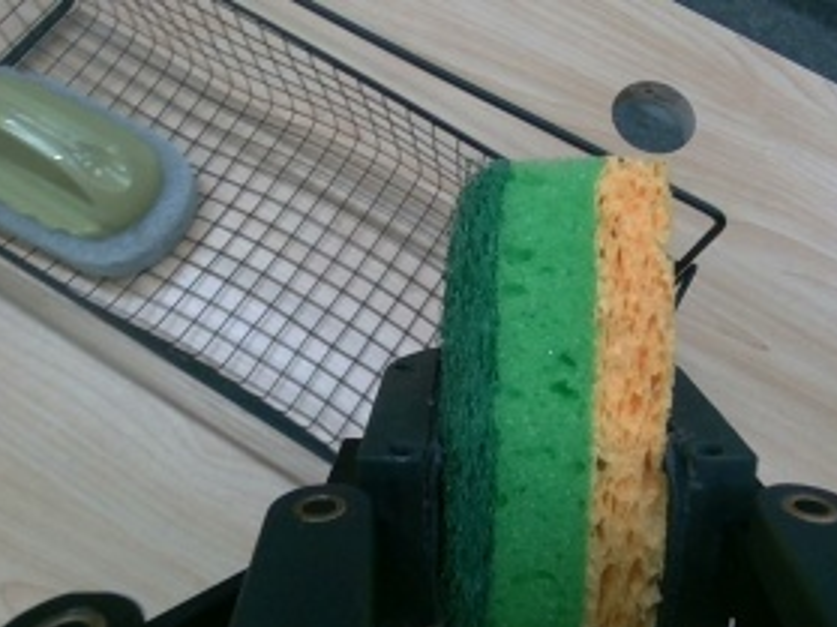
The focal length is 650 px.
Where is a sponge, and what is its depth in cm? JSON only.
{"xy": [556, 391], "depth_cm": 7.4}
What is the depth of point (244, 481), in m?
0.30
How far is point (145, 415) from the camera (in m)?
0.31
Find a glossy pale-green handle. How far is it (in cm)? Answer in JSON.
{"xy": [37, 151], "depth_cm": 28.7}
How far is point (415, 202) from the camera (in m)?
0.35
